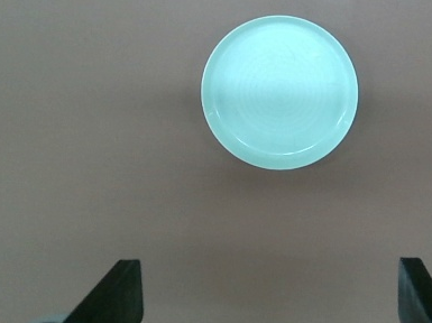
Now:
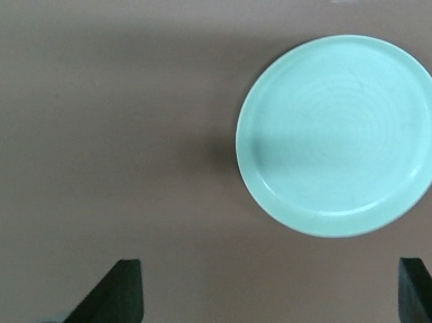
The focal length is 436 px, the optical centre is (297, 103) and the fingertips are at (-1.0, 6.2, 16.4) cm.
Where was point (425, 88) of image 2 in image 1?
[340, 55]
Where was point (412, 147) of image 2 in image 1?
[336, 100]
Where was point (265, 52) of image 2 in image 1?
[222, 31]
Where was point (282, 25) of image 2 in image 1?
[233, 12]
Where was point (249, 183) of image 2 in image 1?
[214, 128]
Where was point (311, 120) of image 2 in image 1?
[258, 81]
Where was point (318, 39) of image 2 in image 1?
[257, 20]
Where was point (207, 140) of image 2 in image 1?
[182, 97]
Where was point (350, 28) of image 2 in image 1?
[282, 11]
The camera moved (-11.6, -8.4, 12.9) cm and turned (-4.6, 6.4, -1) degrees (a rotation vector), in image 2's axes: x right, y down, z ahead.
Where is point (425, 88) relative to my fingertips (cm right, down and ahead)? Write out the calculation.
In image 1: (340, 55)
Lens distortion: small
With the camera's turn undone = (340, 55) rotated by (4.6, -6.4, 1) degrees = (293, 20)
Disparity in x = 293 - 425 = -132 px
Pixels from centre = 293 - 297 = -4 px
Depth = (focal length * move right - pixels from centre * move ahead) / disparity = (436 * (-11.6) - (-4) * 12.9) / (-132) = (-5057.6 - (-51.6)) / (-132) = -5006 / (-132) = 37.9 cm
Right of the camera = (x - centre x) * depth / focal length = (425 - 297) * 37.9 / 436 = 11.1 cm
Down from the camera = (y - centre y) * depth / focal length = (88 - 103) * 37.9 / 436 = -1.3 cm
From the fingertips = (right, down, depth) - fingertips = (11.1, -1.3, 37.9) - (-1.0, 6.2, 16.4) = (12.1, -7.5, 21.5) cm
Between the fingers? no
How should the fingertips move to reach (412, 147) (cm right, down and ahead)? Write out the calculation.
In image 1: (336, 100)
Lens distortion: small
With the camera's turn undone = (336, 100) rotated by (4.6, -6.4, 1) degrees = (288, 65)
Disparity in x = 288 - 412 = -124 px
Pixels from centre = 288 - 297 = -9 px
Depth = (focal length * move right - pixels from centre * move ahead) / disparity = (436 * (-11.6) - (-9) * 12.9) / (-124) = (-5057.6 - (-116.1)) / (-124) = -4941.5 / (-124) = 39.9 cm
Right of the camera = (x - centre x) * depth / focal length = (412 - 297) * 39.9 / 436 = 10.5 cm
Down from the camera = (y - centre y) * depth / focal length = (147 - 103) * 39.9 / 436 = 4.0 cm
From the fingertips = (right, down, depth) - fingertips = (10.5, 4.0, 39.9) - (-1.0, 6.2, 16.4) = (11.5, -2.2, 23.5) cm
Between the fingers? no
